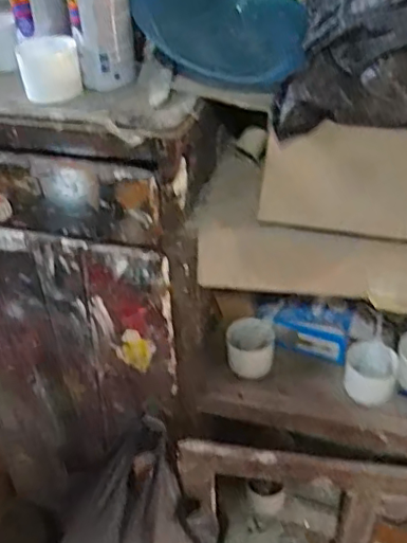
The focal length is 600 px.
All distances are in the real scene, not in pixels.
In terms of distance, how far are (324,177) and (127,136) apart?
206 millimetres

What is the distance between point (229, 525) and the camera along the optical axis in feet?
3.888

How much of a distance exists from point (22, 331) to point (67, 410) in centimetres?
17.1

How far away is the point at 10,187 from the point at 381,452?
56.8cm

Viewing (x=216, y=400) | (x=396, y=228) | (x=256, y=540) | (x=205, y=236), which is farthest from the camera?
(x=256, y=540)

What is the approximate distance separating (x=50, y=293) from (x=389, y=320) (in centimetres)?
46.4

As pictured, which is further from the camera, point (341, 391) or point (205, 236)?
point (341, 391)

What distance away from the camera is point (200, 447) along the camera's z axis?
0.810 m

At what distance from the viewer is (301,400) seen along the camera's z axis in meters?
0.814

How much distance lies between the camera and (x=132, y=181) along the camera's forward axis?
613 millimetres

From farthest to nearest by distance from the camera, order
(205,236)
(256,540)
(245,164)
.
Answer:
(256,540), (245,164), (205,236)

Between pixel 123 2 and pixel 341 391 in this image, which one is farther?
pixel 341 391

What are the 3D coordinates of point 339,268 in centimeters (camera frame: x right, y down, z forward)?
(14.1, -0.3, 62.3)

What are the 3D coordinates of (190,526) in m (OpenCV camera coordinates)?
(-0.018, 0.347, 0.826)

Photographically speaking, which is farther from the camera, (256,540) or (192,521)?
(256,540)

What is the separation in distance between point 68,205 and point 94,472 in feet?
1.422

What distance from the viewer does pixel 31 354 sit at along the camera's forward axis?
879 millimetres

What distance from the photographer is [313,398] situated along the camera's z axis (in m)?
0.817

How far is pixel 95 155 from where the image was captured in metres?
0.634

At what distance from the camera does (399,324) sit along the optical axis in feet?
2.751

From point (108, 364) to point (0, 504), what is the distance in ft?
1.944

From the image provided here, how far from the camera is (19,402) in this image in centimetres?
98.8

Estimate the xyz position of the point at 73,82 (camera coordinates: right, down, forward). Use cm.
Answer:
(-14.4, -21.0, 65.5)
